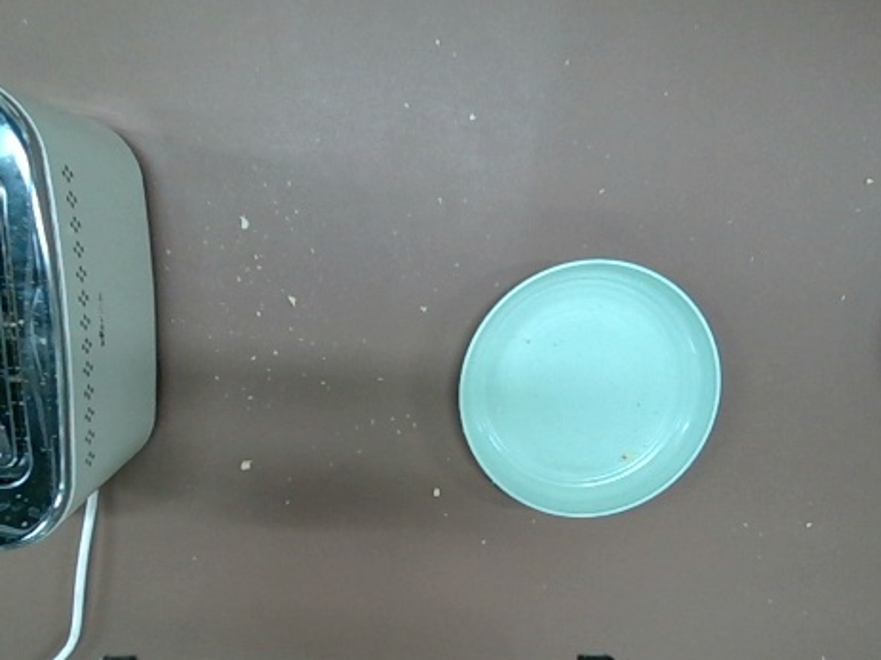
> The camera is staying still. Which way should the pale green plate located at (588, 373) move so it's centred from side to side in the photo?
Left
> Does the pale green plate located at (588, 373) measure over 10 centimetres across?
Yes
